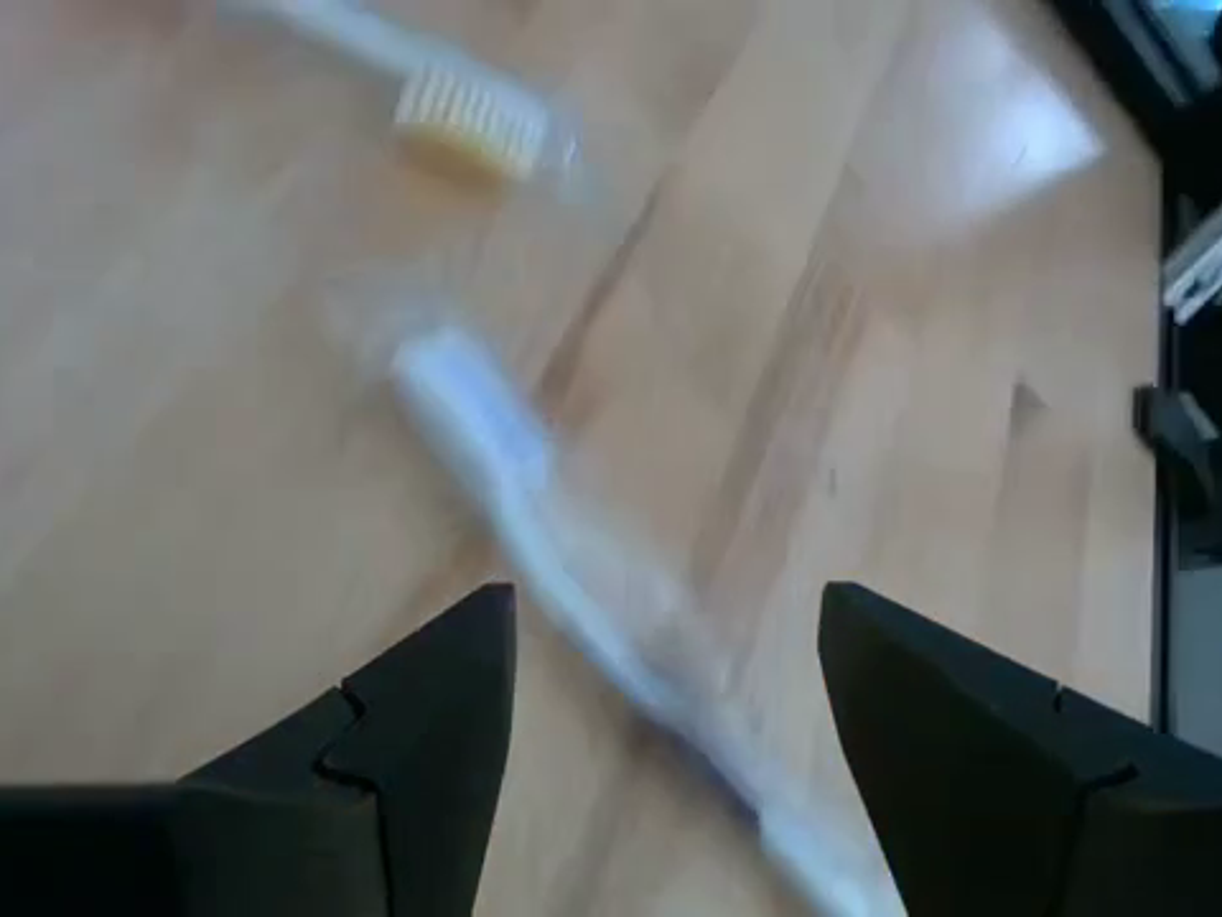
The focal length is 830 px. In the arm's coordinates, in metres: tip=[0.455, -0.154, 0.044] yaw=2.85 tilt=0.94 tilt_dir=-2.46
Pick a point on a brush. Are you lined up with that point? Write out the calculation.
Brush: pixel (609, 599)
Spot straight below the gripper: (497, 652)
Gap right in the image ≈ 0.023 m
Gap up in the image ≈ 0.012 m
Image right, in the arm's axes = (cos(yaw), sin(yaw)) = (cos(2.85), sin(2.85)) = (-0.958, 0.287)
Image up, in the arm's axes = (-sin(yaw), cos(yaw)) = (-0.287, -0.958)
Move = gap right · image right + gap up · image up = 0.023 · (-0.958, 0.287) + 0.012 · (-0.287, -0.958) = (-0.025, -0.005) m
New position = tip + move = (0.455, -0.154) + (-0.025, -0.005) = (0.430, -0.159) m
Distance to move = √((-0.025)² + (-0.005)²) = 0.025 m
Lined up (within 0.02 m)? 0.025 ≥ 0.02, so no
